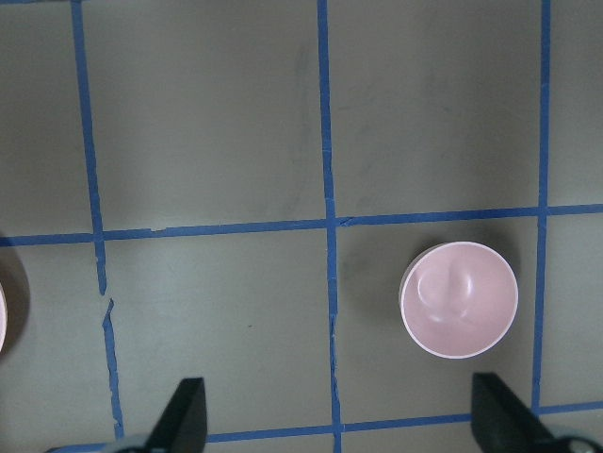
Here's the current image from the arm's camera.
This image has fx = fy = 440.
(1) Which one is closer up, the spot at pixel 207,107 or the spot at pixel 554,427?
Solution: spot at pixel 207,107
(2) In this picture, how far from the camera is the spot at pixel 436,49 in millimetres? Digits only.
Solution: 447
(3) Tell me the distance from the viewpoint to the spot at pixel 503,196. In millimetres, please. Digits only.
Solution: 476
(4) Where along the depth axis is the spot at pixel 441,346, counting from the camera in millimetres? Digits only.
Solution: 449
